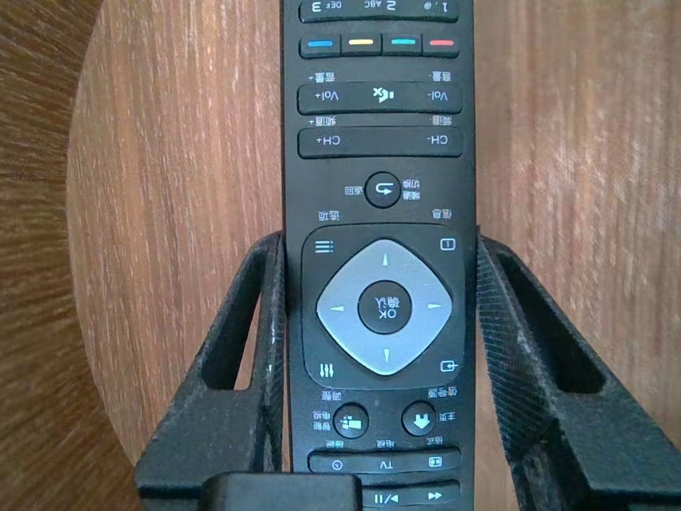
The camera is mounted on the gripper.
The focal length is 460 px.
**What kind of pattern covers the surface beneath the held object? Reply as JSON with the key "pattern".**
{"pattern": "wood grain"}

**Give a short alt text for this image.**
Black remote between gripper fingers on wood

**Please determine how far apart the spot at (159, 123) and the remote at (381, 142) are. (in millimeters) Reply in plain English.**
Close to 82 mm.

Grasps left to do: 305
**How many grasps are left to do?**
305 grasps

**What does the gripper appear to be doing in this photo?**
Grasping a remote control

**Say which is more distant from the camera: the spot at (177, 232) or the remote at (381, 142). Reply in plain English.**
Looks like the spot at (177, 232).

